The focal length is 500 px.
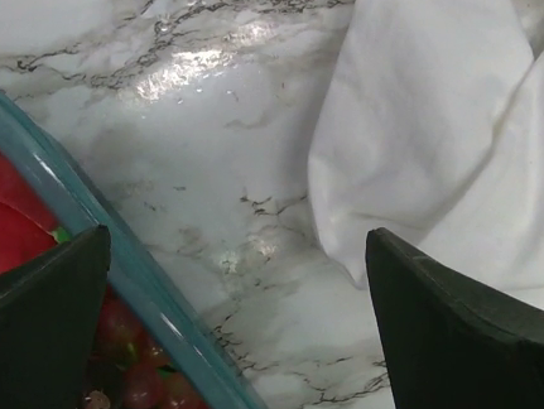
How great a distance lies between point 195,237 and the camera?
0.850 feet

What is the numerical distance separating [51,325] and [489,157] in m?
0.175

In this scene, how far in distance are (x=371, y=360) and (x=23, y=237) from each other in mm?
195

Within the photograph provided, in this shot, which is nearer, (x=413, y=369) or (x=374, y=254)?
(x=413, y=369)

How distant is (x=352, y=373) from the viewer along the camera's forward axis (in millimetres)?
282

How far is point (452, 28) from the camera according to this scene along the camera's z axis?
209mm

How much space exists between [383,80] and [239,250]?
11.3 centimetres

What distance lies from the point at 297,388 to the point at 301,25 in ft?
0.642

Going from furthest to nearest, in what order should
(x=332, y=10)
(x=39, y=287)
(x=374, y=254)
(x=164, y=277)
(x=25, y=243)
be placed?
(x=164, y=277)
(x=332, y=10)
(x=25, y=243)
(x=374, y=254)
(x=39, y=287)

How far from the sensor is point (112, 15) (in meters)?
0.228

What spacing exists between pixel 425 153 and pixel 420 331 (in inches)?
4.86

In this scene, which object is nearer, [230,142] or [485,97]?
[485,97]

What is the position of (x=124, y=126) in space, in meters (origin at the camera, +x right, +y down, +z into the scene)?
(-0.074, -0.039, 0.243)

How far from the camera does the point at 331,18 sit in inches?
9.06

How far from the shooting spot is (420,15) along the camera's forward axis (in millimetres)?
208

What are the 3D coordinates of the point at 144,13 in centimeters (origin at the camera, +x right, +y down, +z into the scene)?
(-6.1, -9.1, 22.8)

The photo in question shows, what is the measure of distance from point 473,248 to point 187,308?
14.9cm

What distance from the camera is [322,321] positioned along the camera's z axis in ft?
0.896

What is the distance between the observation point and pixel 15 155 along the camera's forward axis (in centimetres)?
16.3

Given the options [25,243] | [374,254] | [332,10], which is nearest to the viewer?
[374,254]

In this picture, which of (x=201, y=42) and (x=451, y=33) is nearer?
(x=451, y=33)

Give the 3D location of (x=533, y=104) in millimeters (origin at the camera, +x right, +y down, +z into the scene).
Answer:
(111, -43, 211)

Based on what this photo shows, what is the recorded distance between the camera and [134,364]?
195 mm
